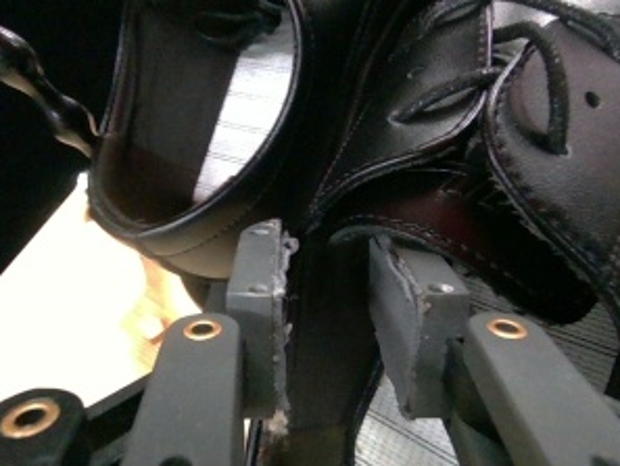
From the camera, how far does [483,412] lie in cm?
6.8

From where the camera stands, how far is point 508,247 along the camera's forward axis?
8.3 cm

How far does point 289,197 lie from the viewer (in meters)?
0.160

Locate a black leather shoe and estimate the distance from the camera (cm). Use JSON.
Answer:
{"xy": [518, 141], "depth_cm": 7.8}

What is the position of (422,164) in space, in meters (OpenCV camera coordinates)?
(0.021, -0.013, 0.087)

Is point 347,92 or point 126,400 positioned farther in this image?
point 347,92

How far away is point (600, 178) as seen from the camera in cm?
8.0

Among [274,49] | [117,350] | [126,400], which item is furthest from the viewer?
[117,350]

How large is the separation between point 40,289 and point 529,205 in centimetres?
44.5

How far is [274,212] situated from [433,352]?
3.59 inches

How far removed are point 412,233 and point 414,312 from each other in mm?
15

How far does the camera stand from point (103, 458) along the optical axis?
0.060m

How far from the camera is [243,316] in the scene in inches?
3.00

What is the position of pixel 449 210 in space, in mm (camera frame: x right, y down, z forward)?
(26, -4, 84)

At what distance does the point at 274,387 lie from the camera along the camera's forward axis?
0.255 feet

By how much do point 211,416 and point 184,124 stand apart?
174mm

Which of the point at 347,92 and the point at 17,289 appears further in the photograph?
the point at 17,289

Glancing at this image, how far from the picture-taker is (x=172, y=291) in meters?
0.367
